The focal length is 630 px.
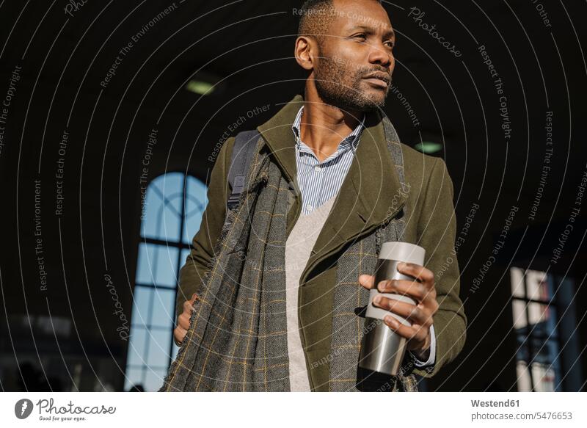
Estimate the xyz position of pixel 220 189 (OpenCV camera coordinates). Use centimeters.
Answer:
(-13, -4, 112)

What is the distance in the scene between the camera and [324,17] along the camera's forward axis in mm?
1133

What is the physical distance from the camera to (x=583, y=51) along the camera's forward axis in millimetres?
2709

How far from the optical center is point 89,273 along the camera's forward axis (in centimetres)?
374

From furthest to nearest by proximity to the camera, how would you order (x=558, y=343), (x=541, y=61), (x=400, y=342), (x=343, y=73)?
1. (x=558, y=343)
2. (x=541, y=61)
3. (x=343, y=73)
4. (x=400, y=342)

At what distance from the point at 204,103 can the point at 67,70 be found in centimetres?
63

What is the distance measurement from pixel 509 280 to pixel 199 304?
188 inches

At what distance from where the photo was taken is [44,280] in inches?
146

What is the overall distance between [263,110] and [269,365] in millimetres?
1276

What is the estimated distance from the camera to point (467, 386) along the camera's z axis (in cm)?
550

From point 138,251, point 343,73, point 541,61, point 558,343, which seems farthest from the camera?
point 558,343

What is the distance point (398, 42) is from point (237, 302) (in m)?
1.53

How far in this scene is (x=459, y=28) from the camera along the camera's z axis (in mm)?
2471

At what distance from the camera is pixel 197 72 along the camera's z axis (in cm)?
241

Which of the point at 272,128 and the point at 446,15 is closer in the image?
the point at 272,128

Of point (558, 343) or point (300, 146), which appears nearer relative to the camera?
point (300, 146)

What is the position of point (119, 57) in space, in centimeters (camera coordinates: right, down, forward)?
(-78, -70, 285)

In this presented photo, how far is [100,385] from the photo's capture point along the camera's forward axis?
393 centimetres

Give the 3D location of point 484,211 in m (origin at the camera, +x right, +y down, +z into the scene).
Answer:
(1.14, -0.02, 3.78)

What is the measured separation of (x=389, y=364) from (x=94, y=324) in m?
3.23

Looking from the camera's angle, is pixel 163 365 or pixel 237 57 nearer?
pixel 237 57

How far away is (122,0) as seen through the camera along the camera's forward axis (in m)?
2.51

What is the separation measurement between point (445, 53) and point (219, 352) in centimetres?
193
